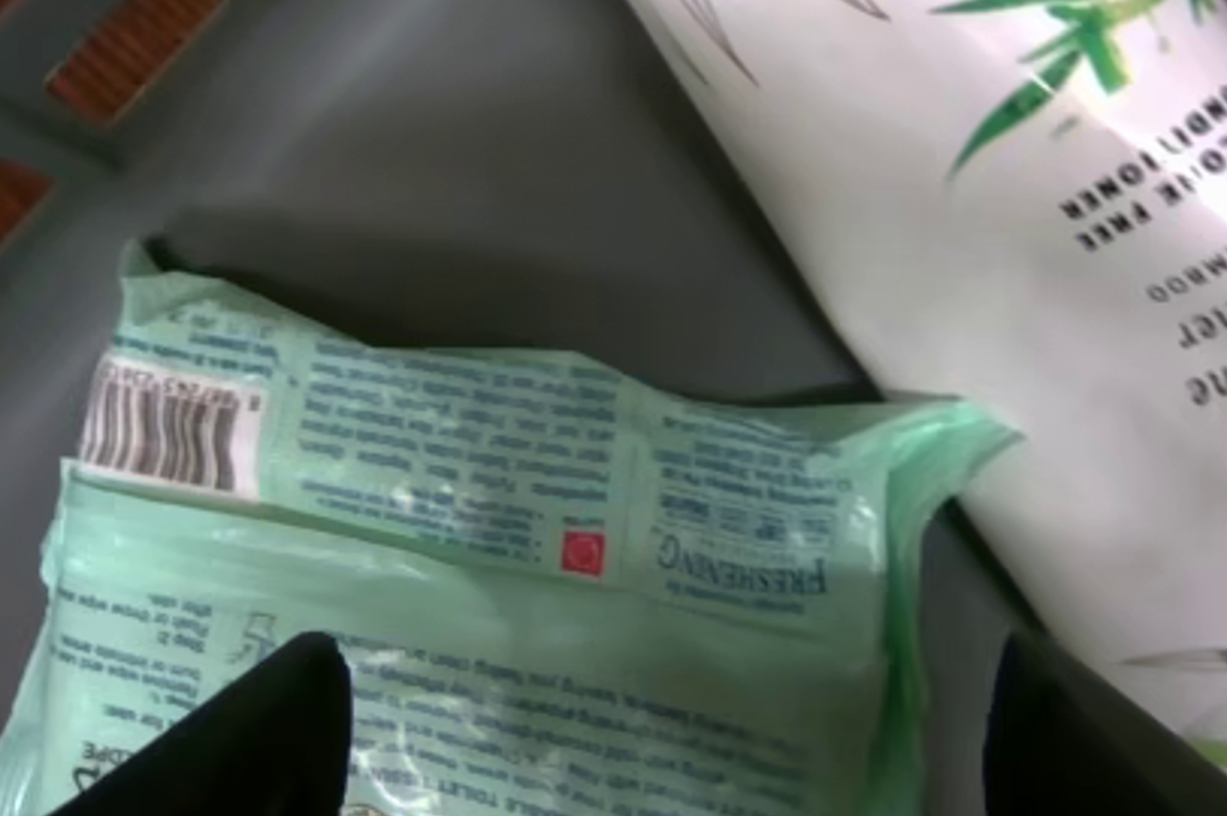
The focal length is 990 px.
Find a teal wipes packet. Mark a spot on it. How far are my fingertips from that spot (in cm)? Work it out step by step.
Where the fingertips would meet: at (640, 689), depth ≈ 9.5 cm
Teal wipes packet: at (596, 560), depth ≈ 11.8 cm
Ahead = object depth - fingertip depth = 11.8 - 9.5 = 2.3 cm
Right of the fingertips ≈ -0.5 cm
Down from the fingertips ≈ -0.7 cm
Distance = √(ahead² + right² + down²) = √(2.3² + (-0.5)² + (-0.7)²) = 2.5 cm
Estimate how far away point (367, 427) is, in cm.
12.5
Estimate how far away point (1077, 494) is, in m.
0.106
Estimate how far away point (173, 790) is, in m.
0.067
